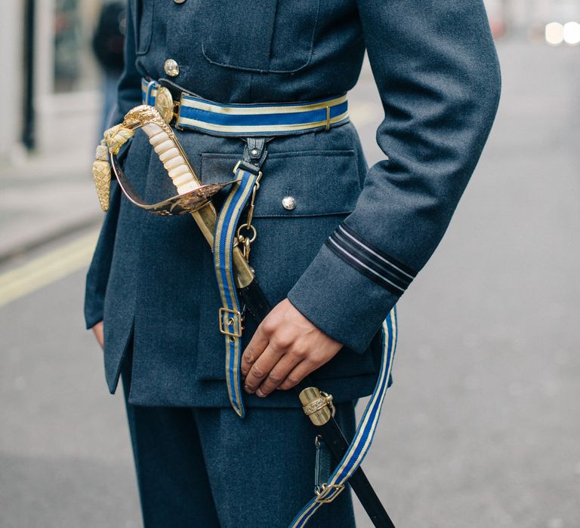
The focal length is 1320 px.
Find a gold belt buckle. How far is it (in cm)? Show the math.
Position in the image: (168, 105)
Edges: (158, 87), (178, 129)
Size in pixels = sqrt((178 - 158)^2 + (129 - 87)^2) = 47 px
True size: about 6.0 cm
Depth = focal length * true size / size in pixels = 1320 * 6.0 / 47 = 168.5 cm
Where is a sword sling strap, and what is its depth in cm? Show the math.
Position in the image: (225, 262)
Edges: (234, 409), (250, 138)
Size in pixels = sqrt((250 - 234)^2 + (409 - 138)^2) = 271 px
True size: about 33.7 cm
Depth = focal length * true size / size in pixels = 1320 * 33.7 / 271 = 164.1 cm
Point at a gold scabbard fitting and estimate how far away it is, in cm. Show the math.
Position in the image: (316, 405)
Edges: (305, 388), (327, 421)
Size in pixels = sqrt((327 - 305)^2 + (421 - 388)^2) = 40 px
True size: about 4.9 cm
Depth = focal length * true size / size in pixels = 1320 * 4.9 / 40 = 161.7 cm
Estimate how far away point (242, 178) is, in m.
1.622
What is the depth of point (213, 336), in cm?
166.9
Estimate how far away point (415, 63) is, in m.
1.534
